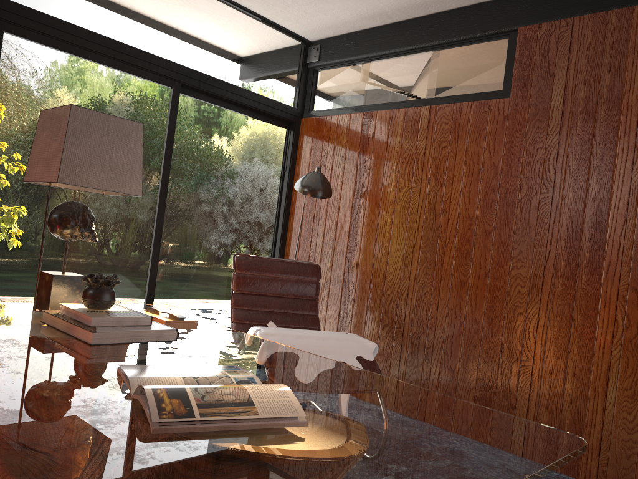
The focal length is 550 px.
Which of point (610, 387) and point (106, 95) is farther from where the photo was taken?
point (106, 95)

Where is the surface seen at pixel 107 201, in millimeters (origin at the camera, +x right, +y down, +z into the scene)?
(-1244, -222, 3249)

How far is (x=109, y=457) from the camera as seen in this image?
2.72 feet

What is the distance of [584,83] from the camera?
2894mm

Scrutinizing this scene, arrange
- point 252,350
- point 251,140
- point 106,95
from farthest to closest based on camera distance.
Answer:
point 251,140 → point 106,95 → point 252,350

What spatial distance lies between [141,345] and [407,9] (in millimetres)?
2862

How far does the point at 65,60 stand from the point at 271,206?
175 cm

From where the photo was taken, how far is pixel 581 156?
9.40 feet

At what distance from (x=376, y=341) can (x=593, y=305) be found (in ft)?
4.50

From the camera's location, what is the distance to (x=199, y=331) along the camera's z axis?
1975 mm

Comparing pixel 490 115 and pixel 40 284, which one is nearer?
pixel 40 284

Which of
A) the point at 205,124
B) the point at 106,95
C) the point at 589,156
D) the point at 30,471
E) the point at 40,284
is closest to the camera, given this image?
the point at 30,471

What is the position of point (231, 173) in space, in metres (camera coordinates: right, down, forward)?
(-0.63, -0.47, 3.95)

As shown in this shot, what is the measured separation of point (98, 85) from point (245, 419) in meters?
2.69

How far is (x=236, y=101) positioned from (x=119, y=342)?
2.57 metres

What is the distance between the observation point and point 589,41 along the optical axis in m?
2.90

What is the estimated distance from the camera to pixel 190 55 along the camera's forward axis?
3578 mm

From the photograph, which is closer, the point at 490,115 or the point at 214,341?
the point at 214,341

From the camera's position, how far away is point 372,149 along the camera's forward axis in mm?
3811

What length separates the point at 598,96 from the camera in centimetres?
284

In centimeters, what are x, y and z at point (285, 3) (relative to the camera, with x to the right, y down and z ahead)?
(-22, -158, 370)

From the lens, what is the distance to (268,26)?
13.2ft

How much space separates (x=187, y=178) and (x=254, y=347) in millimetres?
2137
